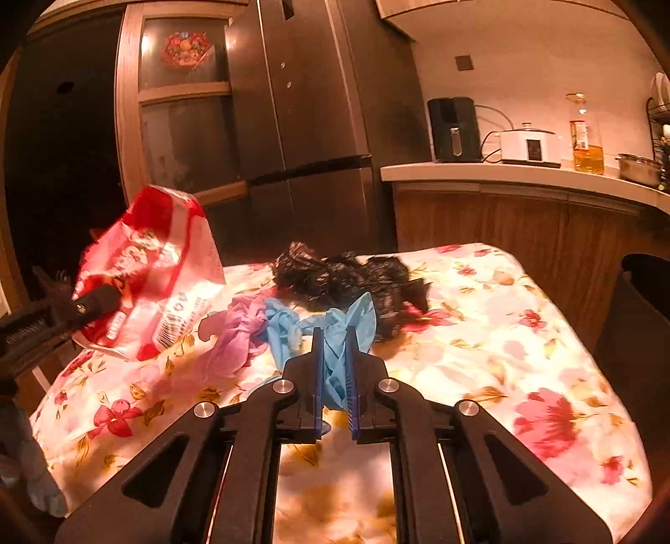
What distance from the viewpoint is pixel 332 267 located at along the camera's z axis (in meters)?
0.304

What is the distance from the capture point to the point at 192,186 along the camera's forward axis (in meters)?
1.102

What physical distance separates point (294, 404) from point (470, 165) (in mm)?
801

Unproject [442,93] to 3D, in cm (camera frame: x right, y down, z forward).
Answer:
(56.4, -92.6, 100.5)

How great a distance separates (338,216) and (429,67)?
3.321ft

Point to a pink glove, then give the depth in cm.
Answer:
(239, 331), 24.9 cm

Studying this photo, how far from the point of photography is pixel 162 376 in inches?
8.88

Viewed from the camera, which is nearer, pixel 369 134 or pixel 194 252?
pixel 194 252

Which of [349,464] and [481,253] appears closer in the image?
[349,464]

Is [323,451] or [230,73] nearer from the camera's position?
[323,451]

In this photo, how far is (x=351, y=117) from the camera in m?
0.709

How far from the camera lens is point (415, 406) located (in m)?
0.066

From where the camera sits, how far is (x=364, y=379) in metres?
0.082

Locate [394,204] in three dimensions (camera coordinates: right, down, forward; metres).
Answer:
(0.223, -0.253, 0.907)

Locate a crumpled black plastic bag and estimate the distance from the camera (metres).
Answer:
[348, 276], 0.279 metres

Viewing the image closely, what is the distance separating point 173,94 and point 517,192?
1.478 m

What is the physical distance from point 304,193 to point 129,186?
31.21 inches

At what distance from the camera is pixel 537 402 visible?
14.1 centimetres

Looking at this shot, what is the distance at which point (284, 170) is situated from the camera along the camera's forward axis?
3.273 ft

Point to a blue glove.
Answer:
[348, 322]
